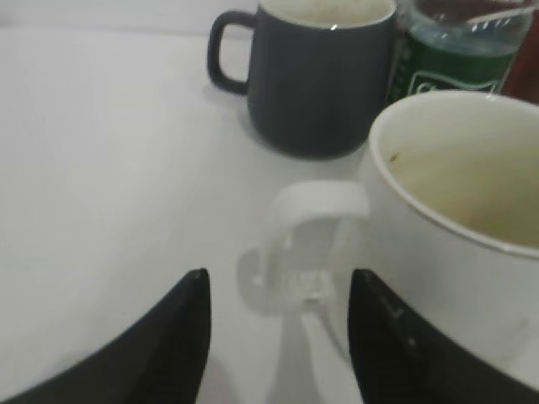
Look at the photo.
**Question:** To tow the white cup toward the nearer side edge of the picture, do you pull it left?
(1) no
(2) yes
**Answer:** 1

**Question:** If the gripper traveled in a straight line from the camera to each object, which trip would be longer, the white cup or the bottle near <448, 52>?
(1) the white cup
(2) the bottle
**Answer:** 2

**Question:** Compared with the bottle near <448, 52>, does the white cup need the focus ring turned more toward infinity?
(1) no
(2) yes
**Answer:** 1

**Question:** If only the right half of the picture were kept, would the white cup be cropped out?
(1) no
(2) yes
**Answer:** 1

**Question:** Suppose a fan blew on the bottle near <448, 52> from the side that faces the centre of the picture. Which way would it get pushed, left or right?
(1) left
(2) right
**Answer:** 2

